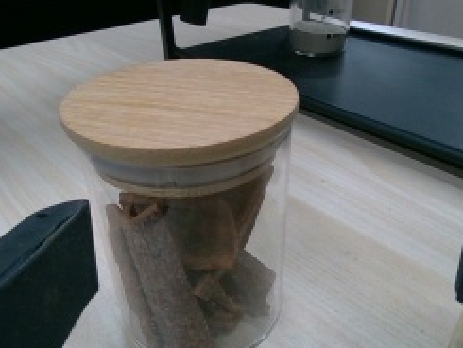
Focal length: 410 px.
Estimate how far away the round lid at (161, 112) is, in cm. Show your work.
Physical span ≈ 6.4 cm
Edges: (61, 112), (295, 112)
Span in the image = 295 - 61 = 234 px
Depth = focal length * physical span / span in the image = 410 * 6.4 / 234 = 11.2 cm
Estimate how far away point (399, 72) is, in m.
0.362
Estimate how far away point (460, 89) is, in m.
0.325
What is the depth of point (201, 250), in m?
0.115
